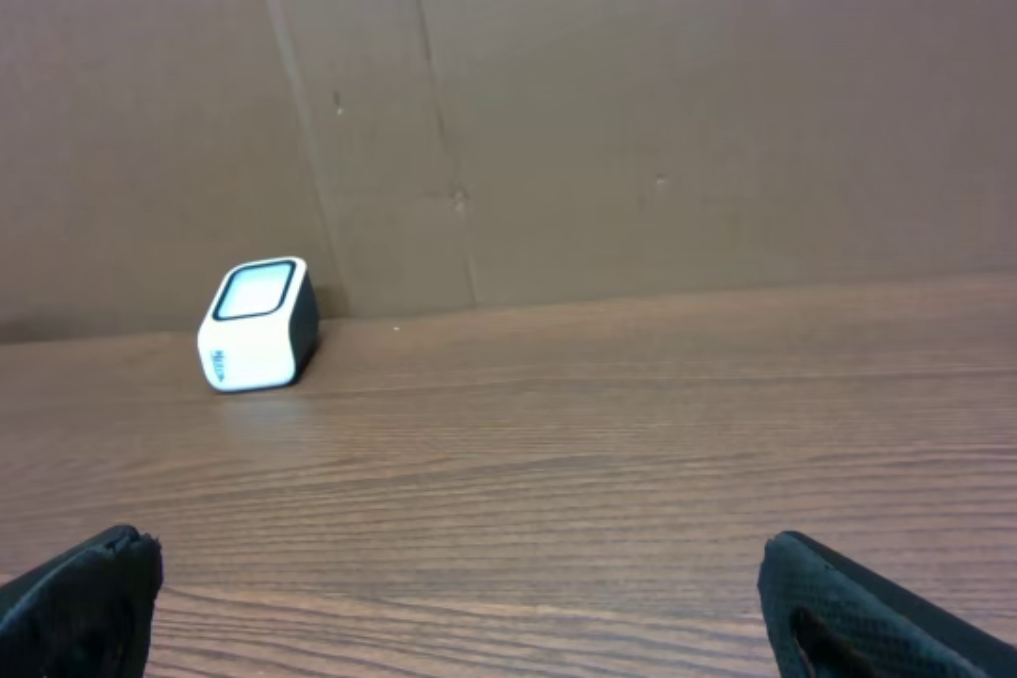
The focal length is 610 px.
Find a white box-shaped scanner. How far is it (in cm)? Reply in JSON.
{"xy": [257, 338], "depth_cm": 54.9}
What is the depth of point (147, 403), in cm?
58.5
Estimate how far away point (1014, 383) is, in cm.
39.4
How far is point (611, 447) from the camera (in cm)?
40.7
